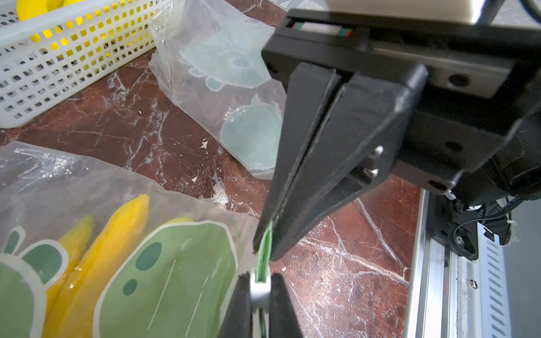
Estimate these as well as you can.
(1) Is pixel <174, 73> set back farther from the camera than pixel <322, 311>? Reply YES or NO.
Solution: YES
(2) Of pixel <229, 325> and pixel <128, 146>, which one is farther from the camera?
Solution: Pixel <128, 146>
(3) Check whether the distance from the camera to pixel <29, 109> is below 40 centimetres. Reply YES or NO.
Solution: YES
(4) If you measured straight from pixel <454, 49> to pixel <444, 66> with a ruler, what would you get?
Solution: 0.7 centimetres
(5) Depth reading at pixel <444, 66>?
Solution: 7.1 centimetres
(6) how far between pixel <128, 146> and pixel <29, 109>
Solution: 10.4 centimetres
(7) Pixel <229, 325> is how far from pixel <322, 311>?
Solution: 19.4 centimetres
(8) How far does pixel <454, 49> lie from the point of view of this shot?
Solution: 7.2 centimetres
